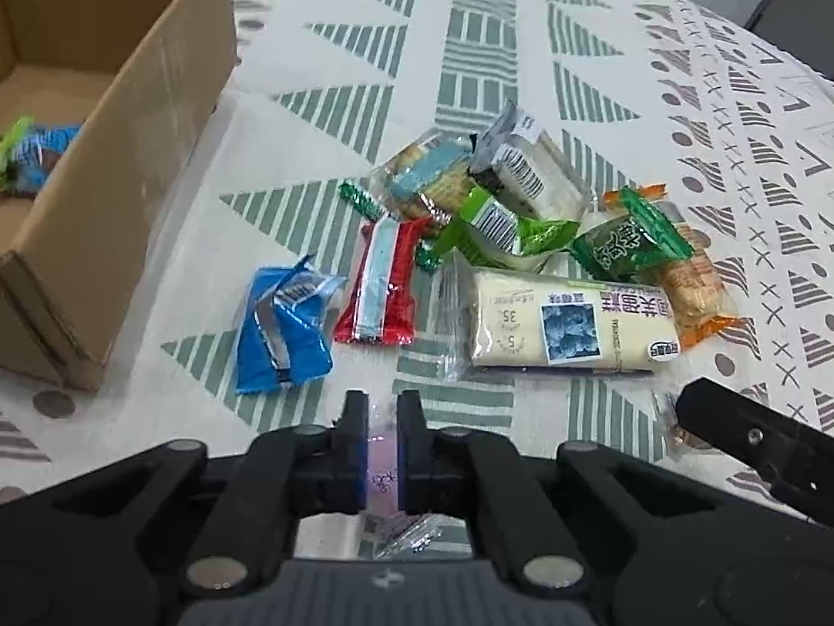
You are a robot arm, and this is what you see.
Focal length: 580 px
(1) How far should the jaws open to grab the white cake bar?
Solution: 3.9cm
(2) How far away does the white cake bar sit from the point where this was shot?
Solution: 24.5cm
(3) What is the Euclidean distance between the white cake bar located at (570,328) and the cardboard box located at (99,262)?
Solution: 19.3cm
